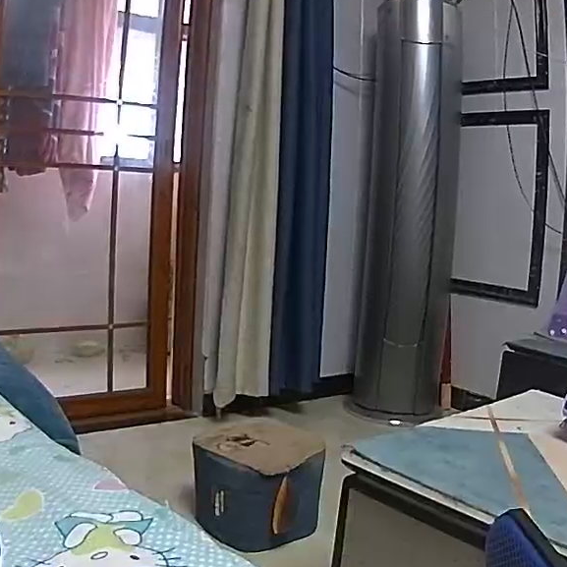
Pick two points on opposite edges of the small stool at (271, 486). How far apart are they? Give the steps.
Real size ≈ 31.9 cm
Endpoints: (194, 486), (321, 486)
Size in pixels = 321 - 194 = 127 px
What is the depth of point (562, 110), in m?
2.044
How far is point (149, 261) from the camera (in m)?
2.357
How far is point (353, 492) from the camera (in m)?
0.931
